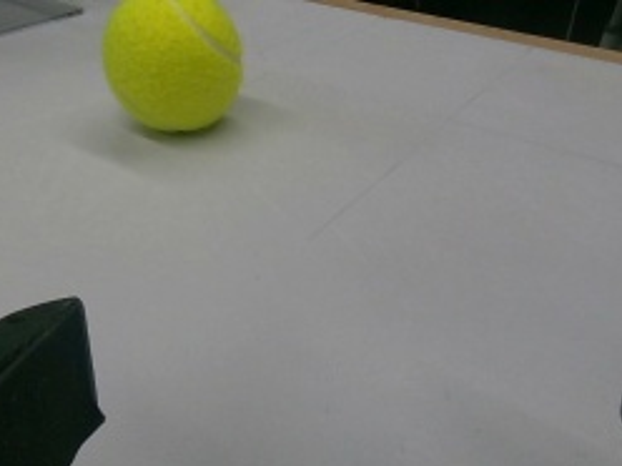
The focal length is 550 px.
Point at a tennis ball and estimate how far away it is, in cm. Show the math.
Position in the image: (171, 38)
Edge pixels: (104, 65), (242, 65)
Apparent size = 242 − 104 = 138 px
Physical size ≈ 6.2 cm
Depth = focal length × physical size / apparent size = 550 × 6.2 / 138 = 24.7 cm
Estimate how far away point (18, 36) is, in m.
0.384
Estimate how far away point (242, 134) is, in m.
0.277
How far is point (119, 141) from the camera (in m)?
0.269
